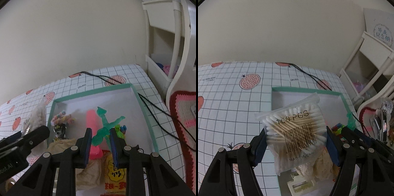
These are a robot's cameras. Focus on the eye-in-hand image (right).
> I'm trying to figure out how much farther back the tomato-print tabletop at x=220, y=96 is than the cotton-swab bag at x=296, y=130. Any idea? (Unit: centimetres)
8.7 cm
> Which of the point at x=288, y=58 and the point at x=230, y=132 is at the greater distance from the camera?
the point at x=288, y=58
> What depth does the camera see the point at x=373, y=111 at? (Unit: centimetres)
31.3 cm
